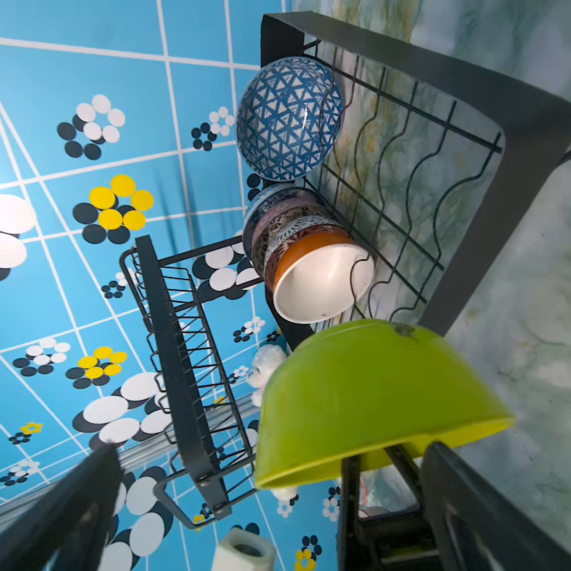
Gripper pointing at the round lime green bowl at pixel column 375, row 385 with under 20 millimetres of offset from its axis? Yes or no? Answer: no
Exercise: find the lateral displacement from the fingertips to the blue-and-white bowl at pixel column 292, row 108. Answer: Roughly 29 millimetres right for the blue-and-white bowl at pixel column 292, row 108.
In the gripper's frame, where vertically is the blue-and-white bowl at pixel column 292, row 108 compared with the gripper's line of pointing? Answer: You need 89 millimetres up.
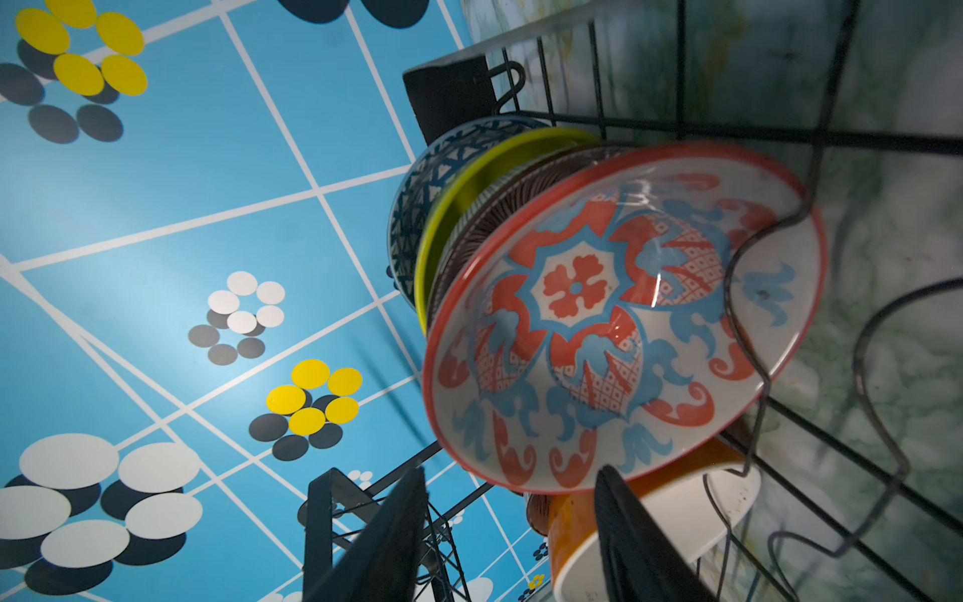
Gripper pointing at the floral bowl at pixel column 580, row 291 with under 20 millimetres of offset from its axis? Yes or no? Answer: no
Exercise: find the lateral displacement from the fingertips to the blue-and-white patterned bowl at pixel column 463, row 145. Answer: Roughly 16 millimetres left for the blue-and-white patterned bowl at pixel column 463, row 145.
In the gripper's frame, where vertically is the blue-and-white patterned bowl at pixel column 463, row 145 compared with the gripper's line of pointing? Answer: You need 78 millimetres up.
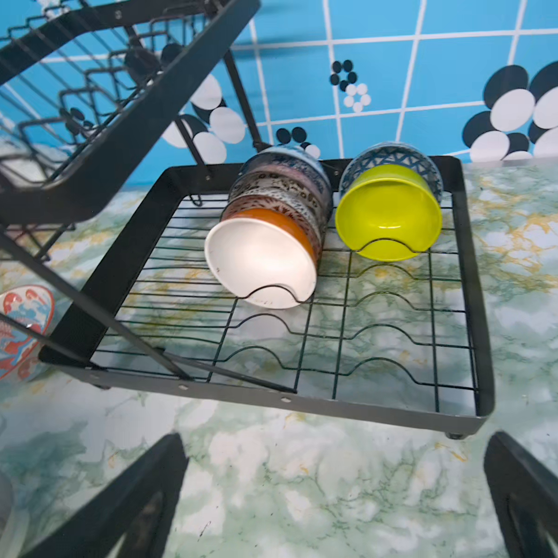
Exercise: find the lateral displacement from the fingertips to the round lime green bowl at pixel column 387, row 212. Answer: Roughly 71 millimetres right for the round lime green bowl at pixel column 387, row 212.
